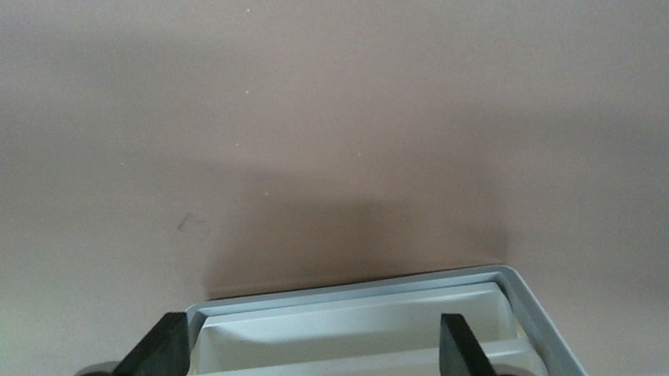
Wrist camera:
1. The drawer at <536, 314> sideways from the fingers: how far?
Best guess: 14.7 cm right.
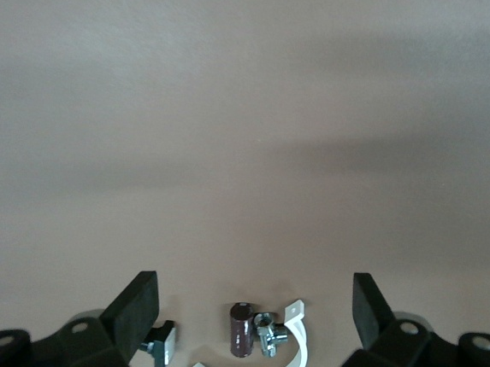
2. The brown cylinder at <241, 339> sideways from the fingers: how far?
Best guess: 3.2 cm left.
